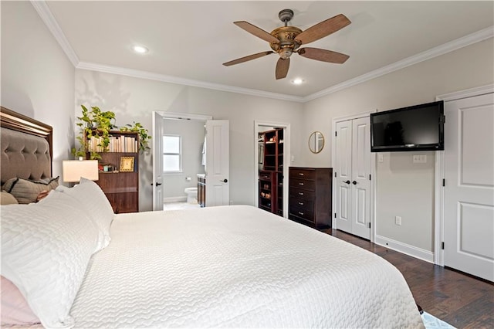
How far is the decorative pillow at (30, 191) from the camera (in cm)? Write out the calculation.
Edge pixels: (2, 187), (58, 185)
True size ≈ 34.0 cm
Size in pixels = √((58 − 2)² + (187 − 185)²) = 56 px
Focal length ≈ 230 px
Depth = focal length × true size / size in pixels = 230 × 34.0 / 56 = 139.6 cm
